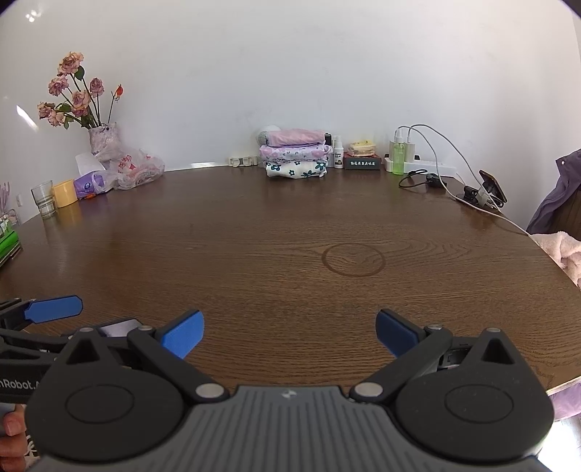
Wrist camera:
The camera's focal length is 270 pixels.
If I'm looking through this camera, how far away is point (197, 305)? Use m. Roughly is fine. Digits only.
0.26
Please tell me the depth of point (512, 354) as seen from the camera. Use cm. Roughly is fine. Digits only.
6
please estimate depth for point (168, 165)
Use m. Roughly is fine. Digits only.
0.91
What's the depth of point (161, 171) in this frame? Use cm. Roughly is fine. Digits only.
81
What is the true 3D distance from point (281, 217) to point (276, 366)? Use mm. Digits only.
289
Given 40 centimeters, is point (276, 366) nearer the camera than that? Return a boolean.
True
